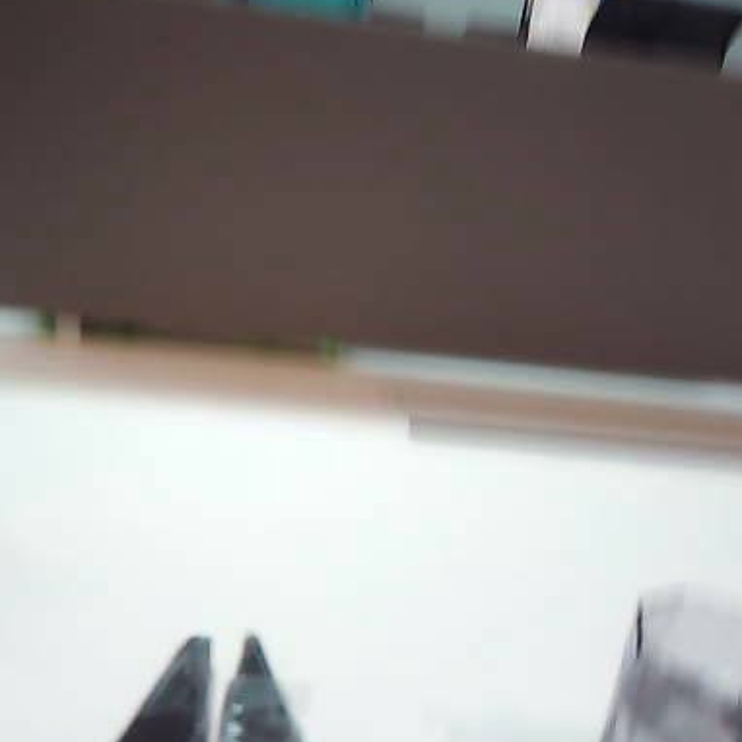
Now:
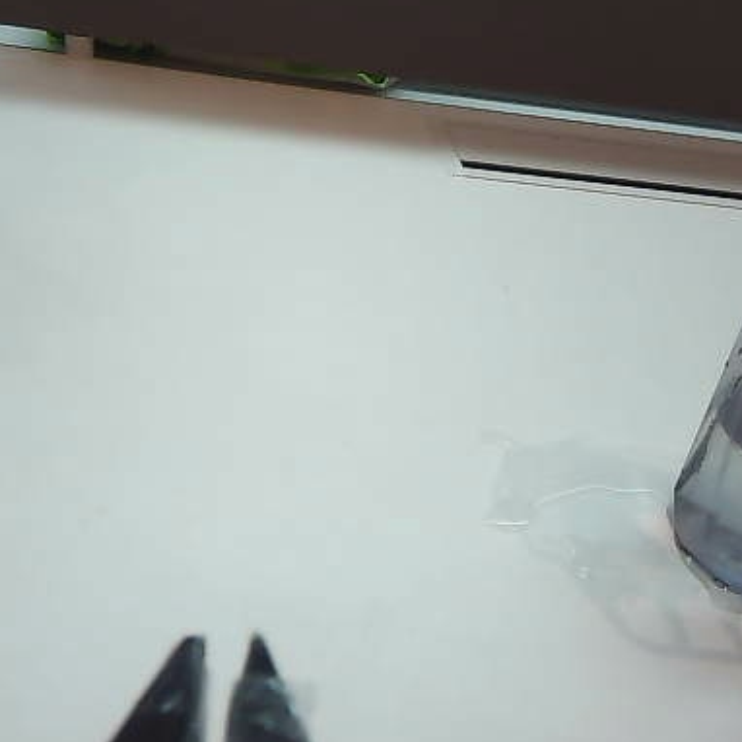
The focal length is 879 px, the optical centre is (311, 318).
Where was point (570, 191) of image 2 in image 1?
[508, 451]
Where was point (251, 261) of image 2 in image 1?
[216, 539]
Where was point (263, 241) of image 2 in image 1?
[227, 518]
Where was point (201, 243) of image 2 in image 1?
[170, 523]
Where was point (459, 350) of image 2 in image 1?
[405, 624]
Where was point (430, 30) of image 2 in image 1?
[377, 307]
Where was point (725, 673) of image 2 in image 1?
out of view
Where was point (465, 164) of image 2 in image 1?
[413, 426]
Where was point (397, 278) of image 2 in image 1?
[349, 550]
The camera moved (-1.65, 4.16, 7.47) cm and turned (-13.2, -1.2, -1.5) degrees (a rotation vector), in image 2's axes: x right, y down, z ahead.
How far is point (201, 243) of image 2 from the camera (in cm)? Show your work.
Match in image 1: (170, 523)
Lens distortion: small
Corrected for the turn = (170, 523) rotated by (13.2, 1.2, 1.5) degrees = (190, 313)
Shift in y = 313 - 243 = 70 px
Pixels from centre = 313 - 318 = -5 px
Depth = (focal length · move down - pixels from centre · move ahead) / shift = (879 · 4.16 - (-5) · 7.47) / 70 = (3656.64 - (-37.35)) / 70 = 3693.99 / 70 = 52.8 cm
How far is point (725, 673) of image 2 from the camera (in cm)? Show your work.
Match in image 1: out of view, so can't triangulate
Depth by eye ≈ 33.1 cm
